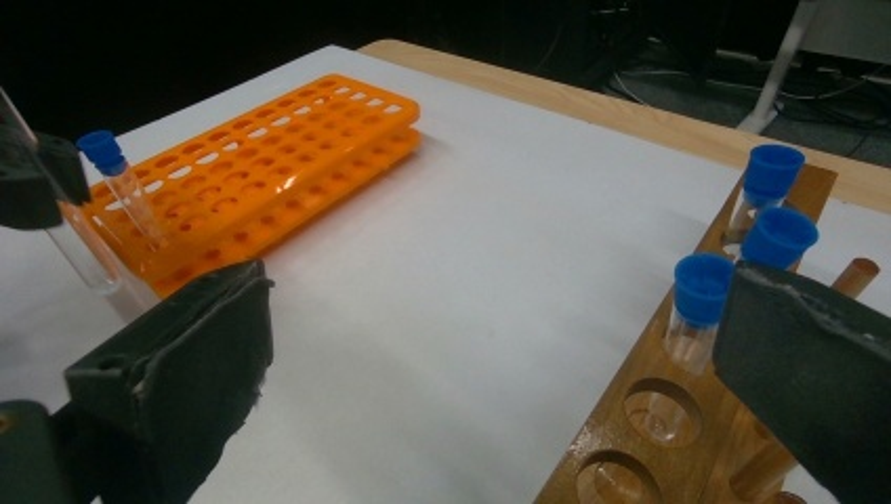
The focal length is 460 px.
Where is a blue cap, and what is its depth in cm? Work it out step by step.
Location: (702, 269)
Opposite edges: (703, 253), (703, 324)
Apparent span = 324 − 253 = 71 px
Actual span ≈ 2.0 cm
Distance = focal length × actual span / apparent span = 460 × 2.0 / 71 = 13.0 cm
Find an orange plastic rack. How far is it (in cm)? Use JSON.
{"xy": [246, 181], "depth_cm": 31.9}
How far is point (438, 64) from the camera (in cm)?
59.7
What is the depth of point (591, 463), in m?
0.134
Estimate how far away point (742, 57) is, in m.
1.817
